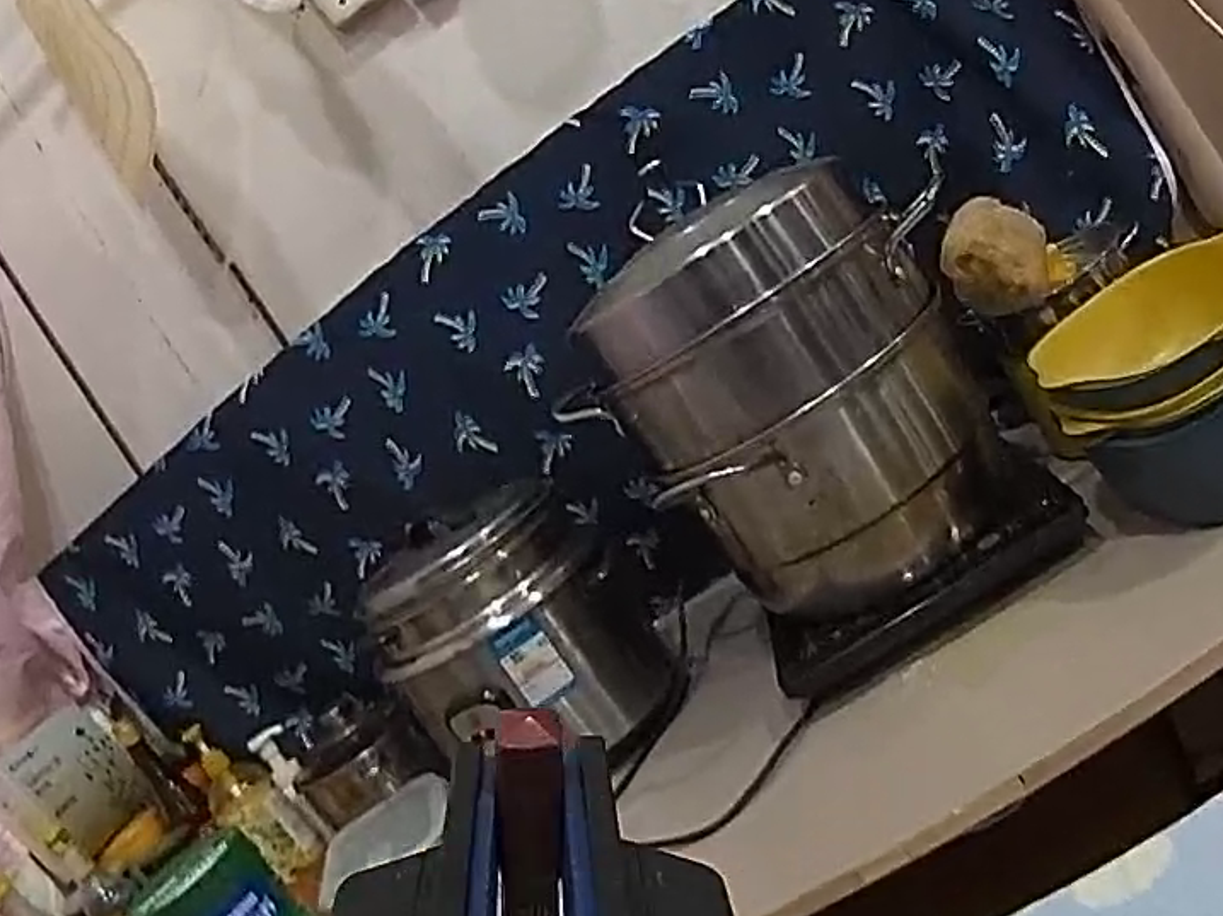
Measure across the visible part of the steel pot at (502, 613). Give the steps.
True span ~ 22.0 cm
Edges: (410, 705), (615, 586)
Apparent span = sqrt((615 - 410)**2 + (705 - 586)**2) = 237 px
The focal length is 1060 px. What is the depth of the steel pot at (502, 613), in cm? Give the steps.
Distance from the camera = focal length * true span / apparent span = 1060 * 22.0 / 237 = 98.4 cm
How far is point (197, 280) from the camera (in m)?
1.298
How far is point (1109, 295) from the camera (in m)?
0.762
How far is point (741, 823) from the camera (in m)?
0.735
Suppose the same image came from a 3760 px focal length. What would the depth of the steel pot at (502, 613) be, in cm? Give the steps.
Distance from the camera = focal length * true span / apparent span = 3760 * 22.0 / 237 = 349.0 cm
